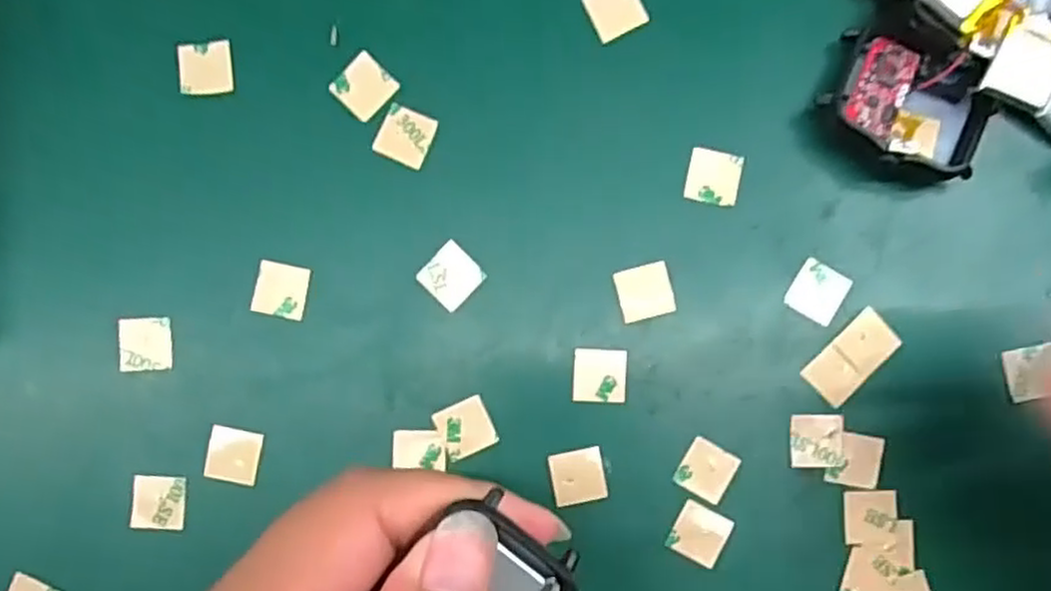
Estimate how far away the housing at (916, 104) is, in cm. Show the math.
Edge pixels: (820, 98), (976, 151)
True size ~ 4.7 cm
Size in the image = sqrt((976 - 820)**2 + (151 - 98)**2) = 165 px
Focal length ~ 740 px
Distance from the camera = focal length * true size / size in the image = 740 * 4.7 / 165 = 21.1 cm
